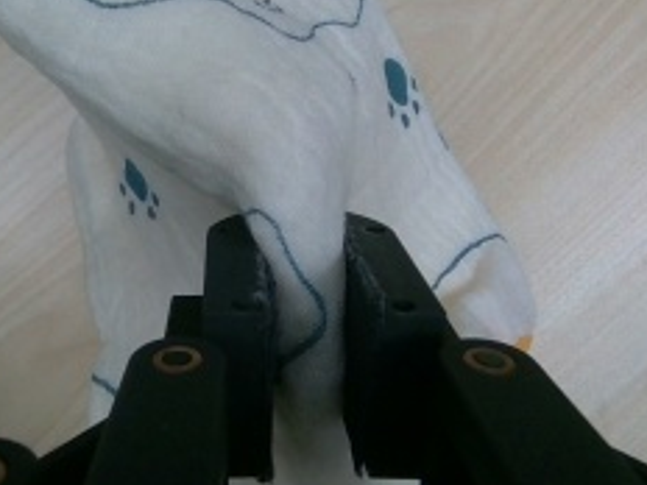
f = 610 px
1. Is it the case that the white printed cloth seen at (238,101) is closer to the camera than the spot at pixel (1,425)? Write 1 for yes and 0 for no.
1
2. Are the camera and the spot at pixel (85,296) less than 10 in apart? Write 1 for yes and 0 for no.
1
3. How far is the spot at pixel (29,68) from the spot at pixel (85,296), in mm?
85 mm.
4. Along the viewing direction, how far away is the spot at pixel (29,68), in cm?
20.5 cm.
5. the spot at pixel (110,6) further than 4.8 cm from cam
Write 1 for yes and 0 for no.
1
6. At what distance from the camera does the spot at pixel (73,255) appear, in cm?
20.7 cm.
